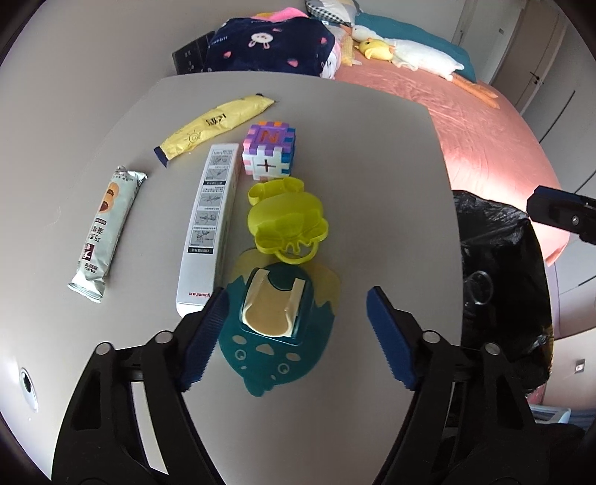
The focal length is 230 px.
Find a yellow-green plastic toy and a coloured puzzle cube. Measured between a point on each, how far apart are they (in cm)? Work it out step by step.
Yellow-green plastic toy: pixel (287, 220), depth ≈ 15.4 cm
Coloured puzzle cube: pixel (269, 155), depth ≈ 17.4 cm
Offset in the image plane ≈ 5.6 cm
Depth offset = 17.4 - 15.4 = 2.0 cm
Distance = √(offset in the image plane² + depth offset²) = √(5.6² + 2.0²) = 5.9 cm
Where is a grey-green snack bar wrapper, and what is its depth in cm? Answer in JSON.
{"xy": [104, 231], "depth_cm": 15.0}
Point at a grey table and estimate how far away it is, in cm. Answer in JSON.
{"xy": [373, 179], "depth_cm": 21.1}
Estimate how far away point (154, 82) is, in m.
0.300
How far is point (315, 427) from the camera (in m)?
0.121
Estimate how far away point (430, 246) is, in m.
0.185
